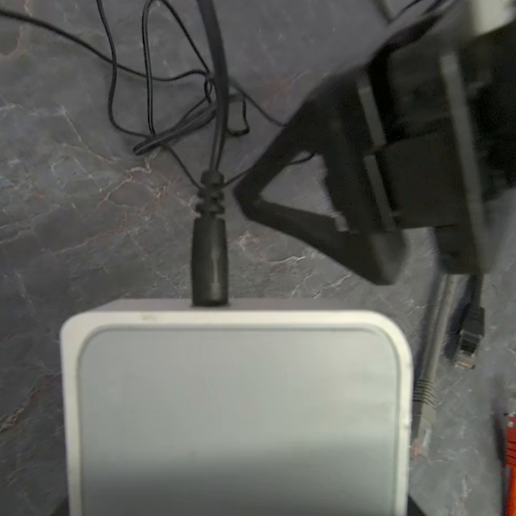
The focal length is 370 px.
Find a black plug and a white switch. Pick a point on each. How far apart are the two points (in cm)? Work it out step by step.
Black plug: pixel (210, 261), depth: about 8.1 cm
White switch: pixel (237, 459), depth: about 7.2 cm
Difference in the image plane: about 3.7 cm
Depth difference = 8.1 - 7.2 = 0.9 cm
Total distance = sqrt(difference in the image plane^2 + depth difference^2) = sqrt(3.7^2 + 0.9^2) = 3.8 cm
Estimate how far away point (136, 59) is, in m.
0.231
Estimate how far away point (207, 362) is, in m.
0.071
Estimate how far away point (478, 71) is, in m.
0.102
